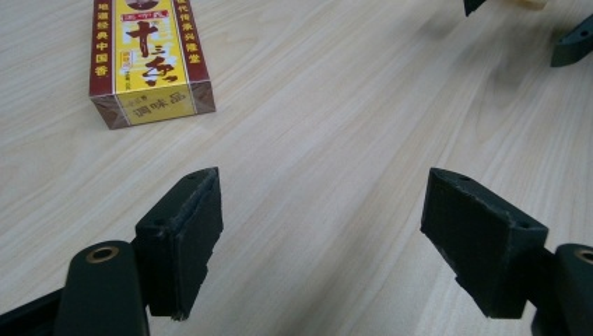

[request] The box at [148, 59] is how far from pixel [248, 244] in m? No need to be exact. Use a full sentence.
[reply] As the crow flies, pixel [248, 244] to the box at [148, 59] is 0.11 m.
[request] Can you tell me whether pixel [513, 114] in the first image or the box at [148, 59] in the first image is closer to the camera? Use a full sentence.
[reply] The nearer to the camera, of pixel [513, 114] in the first image and the box at [148, 59] in the first image, is the box at [148, 59] in the first image.
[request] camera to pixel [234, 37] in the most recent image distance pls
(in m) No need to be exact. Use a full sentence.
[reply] The distance between the lens and pixel [234, 37] in the most recent image is 0.22 m.
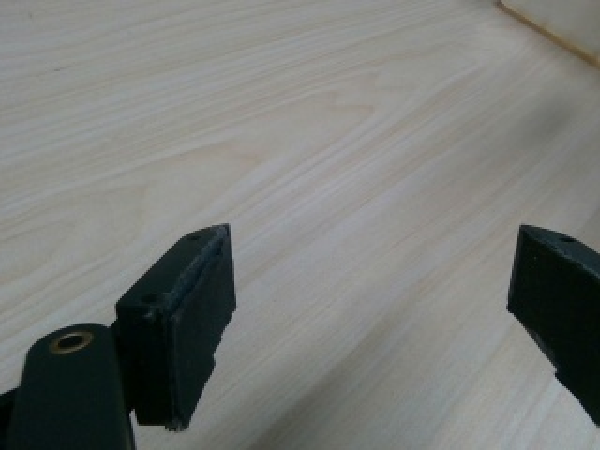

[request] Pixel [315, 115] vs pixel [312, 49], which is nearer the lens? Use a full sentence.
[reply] Looking at pixel [315, 115] and pixel [312, 49], what sits nearer the lens is pixel [315, 115].
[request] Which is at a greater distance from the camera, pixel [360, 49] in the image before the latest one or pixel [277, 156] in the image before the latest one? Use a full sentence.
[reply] In terms of distance to the camera, between pixel [360, 49] in the image before the latest one and pixel [277, 156] in the image before the latest one the larger belongs to pixel [360, 49] in the image before the latest one.
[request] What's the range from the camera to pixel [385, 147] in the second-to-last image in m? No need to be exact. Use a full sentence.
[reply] The image puts pixel [385, 147] in the second-to-last image at a depth of 0.18 m.
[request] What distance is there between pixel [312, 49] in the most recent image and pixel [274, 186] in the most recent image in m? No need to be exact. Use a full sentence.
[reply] The vector from pixel [312, 49] in the most recent image to pixel [274, 186] in the most recent image has a length of 0.12 m.
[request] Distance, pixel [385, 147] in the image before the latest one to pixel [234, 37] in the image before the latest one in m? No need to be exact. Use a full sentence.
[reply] The distance of pixel [385, 147] in the image before the latest one from pixel [234, 37] in the image before the latest one is about 0.14 m.
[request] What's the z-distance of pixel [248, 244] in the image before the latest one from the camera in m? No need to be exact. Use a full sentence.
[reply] Seen from the camera, pixel [248, 244] in the image before the latest one lies at a depth of 0.14 m.
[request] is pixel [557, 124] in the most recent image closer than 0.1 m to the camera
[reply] no
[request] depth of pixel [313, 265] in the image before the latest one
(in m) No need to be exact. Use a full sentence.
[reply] Pixel [313, 265] in the image before the latest one sits 0.13 m from the camera.
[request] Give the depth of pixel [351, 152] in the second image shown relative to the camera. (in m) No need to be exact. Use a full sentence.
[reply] Pixel [351, 152] in the second image shown has a depth from the camera of 0.21 m.
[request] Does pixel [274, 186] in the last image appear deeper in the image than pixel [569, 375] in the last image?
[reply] yes
